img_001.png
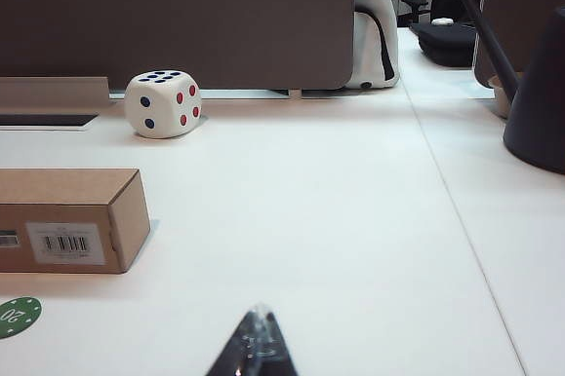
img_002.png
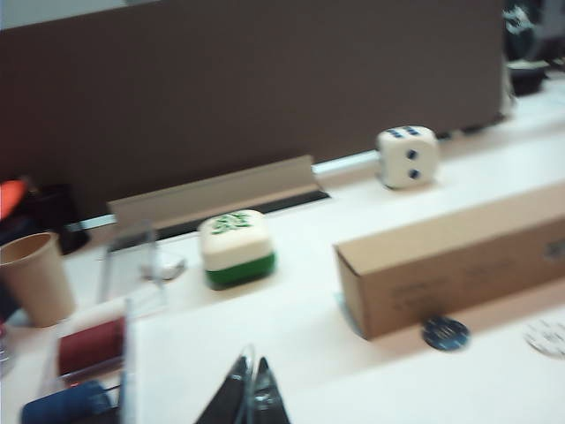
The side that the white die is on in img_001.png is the left.
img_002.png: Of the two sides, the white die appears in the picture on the right.
